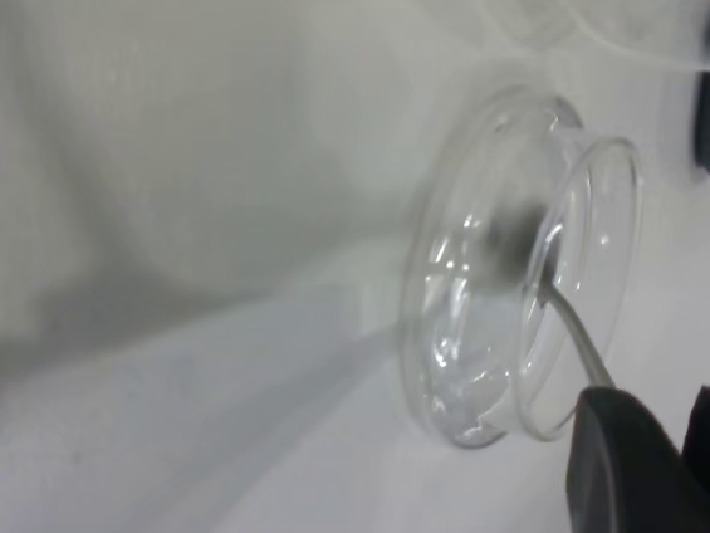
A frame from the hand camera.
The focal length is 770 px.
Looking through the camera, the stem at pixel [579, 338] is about 11.0 inches away.
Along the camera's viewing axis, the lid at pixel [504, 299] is 8.6 inches out.
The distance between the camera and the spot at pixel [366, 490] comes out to 7.0 inches.
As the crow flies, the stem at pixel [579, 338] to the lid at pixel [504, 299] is 3.0 inches.
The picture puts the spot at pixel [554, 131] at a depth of 8.6 inches.
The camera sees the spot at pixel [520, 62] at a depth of 7.5 inches.
